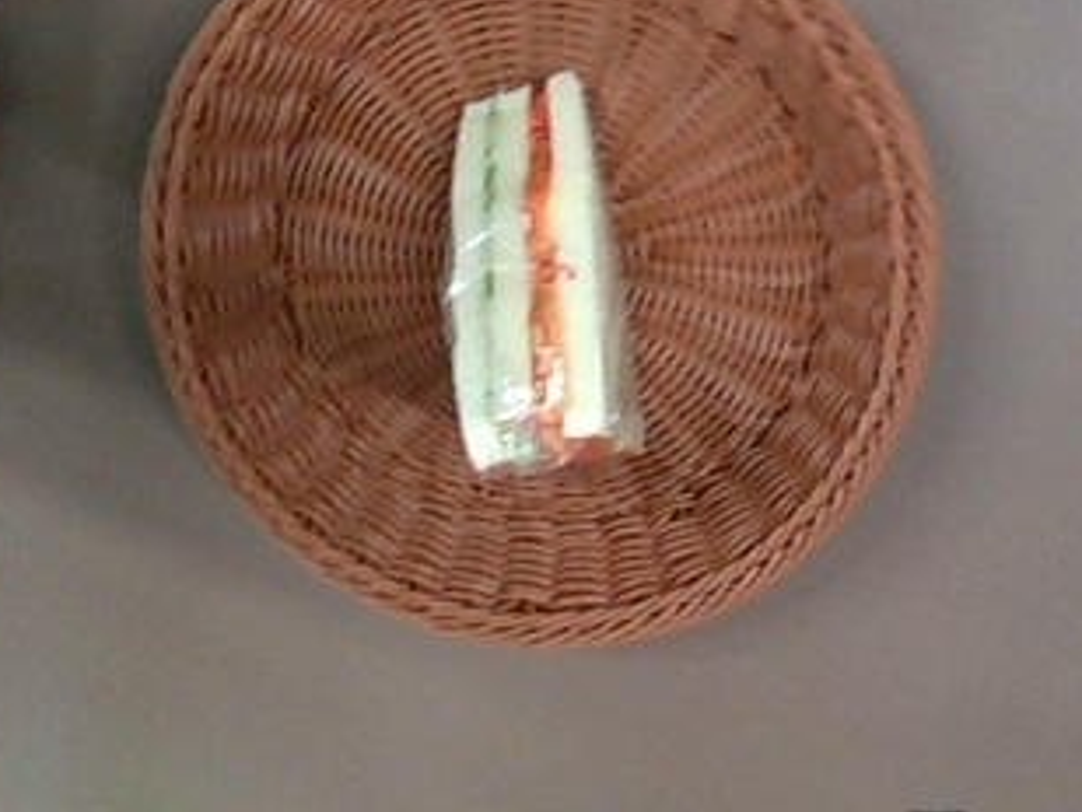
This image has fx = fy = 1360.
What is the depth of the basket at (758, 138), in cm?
49.7
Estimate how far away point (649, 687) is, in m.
0.597
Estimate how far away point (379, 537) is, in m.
0.544
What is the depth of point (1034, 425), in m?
0.553
